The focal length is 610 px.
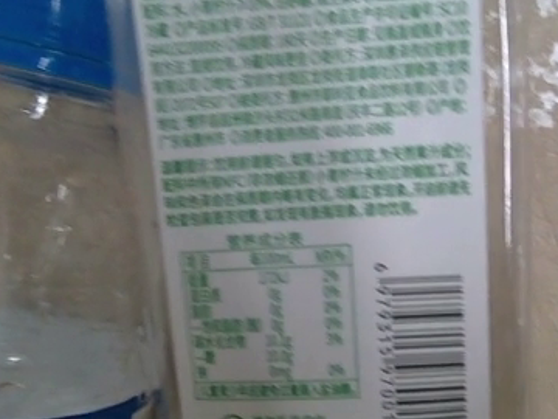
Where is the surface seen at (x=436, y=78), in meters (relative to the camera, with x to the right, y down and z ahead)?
(0.024, -0.020, 0.089)

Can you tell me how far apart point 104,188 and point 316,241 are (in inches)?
1.62

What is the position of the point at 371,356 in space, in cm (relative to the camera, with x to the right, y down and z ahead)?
(1.5, 2.4, 9.6)

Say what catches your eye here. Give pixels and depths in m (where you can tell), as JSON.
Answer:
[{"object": "blue-capped bottle", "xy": [16, 244], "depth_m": 0.103}, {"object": "clear bottle", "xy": [310, 165]}]

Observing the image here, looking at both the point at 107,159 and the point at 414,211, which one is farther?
the point at 107,159

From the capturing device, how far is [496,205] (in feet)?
0.300

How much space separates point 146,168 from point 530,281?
8.6cm

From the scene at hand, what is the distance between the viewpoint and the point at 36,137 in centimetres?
11.2

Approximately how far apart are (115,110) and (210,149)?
0.081 feet

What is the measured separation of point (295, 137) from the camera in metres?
0.094

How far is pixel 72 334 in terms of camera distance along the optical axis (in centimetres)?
10.5

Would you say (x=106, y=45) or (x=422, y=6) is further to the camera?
(x=106, y=45)

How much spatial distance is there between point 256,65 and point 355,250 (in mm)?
32

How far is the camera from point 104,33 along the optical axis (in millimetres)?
107

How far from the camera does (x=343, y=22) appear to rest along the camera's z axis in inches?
3.53

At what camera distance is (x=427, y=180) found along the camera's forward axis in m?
0.092

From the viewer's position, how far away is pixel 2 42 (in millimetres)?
105
